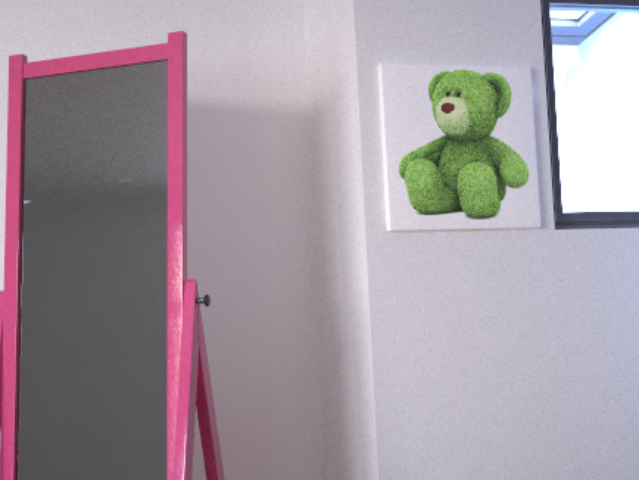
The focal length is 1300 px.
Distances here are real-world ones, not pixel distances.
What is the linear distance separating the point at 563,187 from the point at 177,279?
125cm

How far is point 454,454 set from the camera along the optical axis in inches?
136

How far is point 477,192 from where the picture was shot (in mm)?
3512

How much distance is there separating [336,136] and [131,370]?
942 mm

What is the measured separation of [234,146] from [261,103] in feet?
0.49

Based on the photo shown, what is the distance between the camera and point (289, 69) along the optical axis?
148 inches

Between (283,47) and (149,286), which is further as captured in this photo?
(283,47)

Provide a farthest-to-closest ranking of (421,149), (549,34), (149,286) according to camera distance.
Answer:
(549,34) → (421,149) → (149,286)

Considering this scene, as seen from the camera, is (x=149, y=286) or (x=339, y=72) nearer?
(x=149, y=286)

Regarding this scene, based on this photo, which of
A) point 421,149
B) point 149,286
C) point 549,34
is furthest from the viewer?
point 549,34

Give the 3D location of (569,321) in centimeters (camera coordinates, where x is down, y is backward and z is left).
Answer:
(22, -360, -68)

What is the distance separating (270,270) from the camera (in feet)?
12.1

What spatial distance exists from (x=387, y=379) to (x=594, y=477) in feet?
2.18

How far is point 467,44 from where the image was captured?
3.55 metres

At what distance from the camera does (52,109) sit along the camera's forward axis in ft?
10.5

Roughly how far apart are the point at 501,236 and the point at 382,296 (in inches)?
15.3

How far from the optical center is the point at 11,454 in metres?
3.09

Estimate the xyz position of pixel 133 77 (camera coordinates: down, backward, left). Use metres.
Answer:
(-0.39, -3.13, 0.45)

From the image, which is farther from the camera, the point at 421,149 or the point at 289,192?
the point at 289,192

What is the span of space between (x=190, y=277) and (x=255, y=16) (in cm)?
78

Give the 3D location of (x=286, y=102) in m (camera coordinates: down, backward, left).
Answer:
(-0.40, -3.75, 0.10)

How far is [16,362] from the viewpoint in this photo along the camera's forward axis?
3.12m

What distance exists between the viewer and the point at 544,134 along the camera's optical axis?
3.62m
